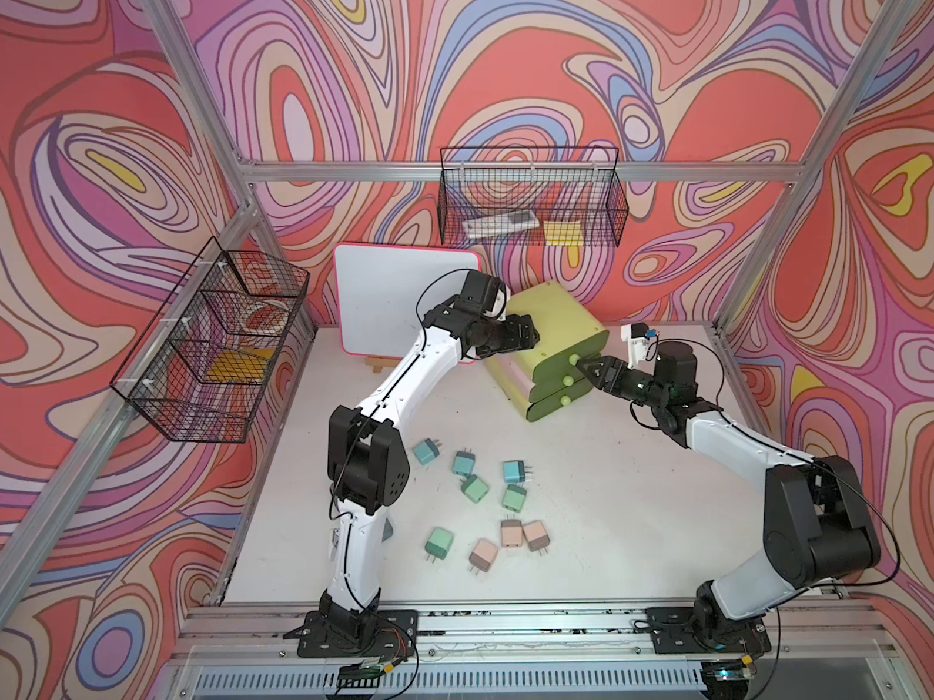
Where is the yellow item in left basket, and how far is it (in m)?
(228, 367), 0.732 m
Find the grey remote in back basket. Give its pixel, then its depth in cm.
(523, 218), 89.7 cm
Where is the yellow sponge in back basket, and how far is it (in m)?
(557, 229), 0.920 m
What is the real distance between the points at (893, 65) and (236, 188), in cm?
123.9
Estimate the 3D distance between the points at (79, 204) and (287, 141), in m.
0.406
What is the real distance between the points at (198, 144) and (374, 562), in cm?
82.3
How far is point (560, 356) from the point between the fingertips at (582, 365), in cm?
5.1
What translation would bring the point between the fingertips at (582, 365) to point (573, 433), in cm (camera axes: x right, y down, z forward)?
0.8, 16.0, 13.8
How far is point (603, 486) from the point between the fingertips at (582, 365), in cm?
26.8
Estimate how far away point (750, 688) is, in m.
0.707
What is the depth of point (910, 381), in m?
0.689
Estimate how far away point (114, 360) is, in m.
0.623
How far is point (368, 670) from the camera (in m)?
0.723
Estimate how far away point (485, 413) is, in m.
1.042
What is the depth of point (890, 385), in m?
0.721
